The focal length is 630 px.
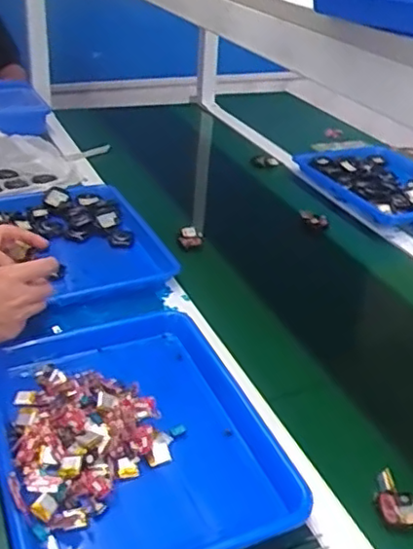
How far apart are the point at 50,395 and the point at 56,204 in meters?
0.457

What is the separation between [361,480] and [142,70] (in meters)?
1.723

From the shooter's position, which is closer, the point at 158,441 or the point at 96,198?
the point at 158,441

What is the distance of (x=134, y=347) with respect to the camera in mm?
762

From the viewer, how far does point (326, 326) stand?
1.087 metres

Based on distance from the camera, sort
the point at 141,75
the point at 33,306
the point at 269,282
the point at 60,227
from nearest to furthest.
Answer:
the point at 33,306 < the point at 60,227 < the point at 269,282 < the point at 141,75

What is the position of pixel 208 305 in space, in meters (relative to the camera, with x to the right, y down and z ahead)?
(0.004, 0.050, 1.033)

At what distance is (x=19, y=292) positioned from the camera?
2.253 ft

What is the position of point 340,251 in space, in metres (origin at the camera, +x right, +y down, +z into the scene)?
(0.224, -0.038, 1.052)

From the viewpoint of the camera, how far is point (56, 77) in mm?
2210

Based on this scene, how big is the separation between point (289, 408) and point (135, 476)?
188mm

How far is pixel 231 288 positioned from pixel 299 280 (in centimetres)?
14.5

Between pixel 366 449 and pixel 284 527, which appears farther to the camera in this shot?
pixel 366 449

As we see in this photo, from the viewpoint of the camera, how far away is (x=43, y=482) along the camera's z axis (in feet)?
1.889

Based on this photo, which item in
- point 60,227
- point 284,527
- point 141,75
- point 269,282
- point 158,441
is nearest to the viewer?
point 284,527

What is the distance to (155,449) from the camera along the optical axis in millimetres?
612

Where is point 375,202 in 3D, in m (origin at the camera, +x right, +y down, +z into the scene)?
(0.299, -0.127, 1.105)

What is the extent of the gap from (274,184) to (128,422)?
733 mm

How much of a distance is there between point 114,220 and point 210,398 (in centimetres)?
41.4

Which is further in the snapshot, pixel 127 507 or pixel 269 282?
pixel 269 282

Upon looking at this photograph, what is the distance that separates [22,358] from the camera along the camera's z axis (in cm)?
71.9

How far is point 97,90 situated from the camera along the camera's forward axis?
2137 mm

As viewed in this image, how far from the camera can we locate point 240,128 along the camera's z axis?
1587 mm
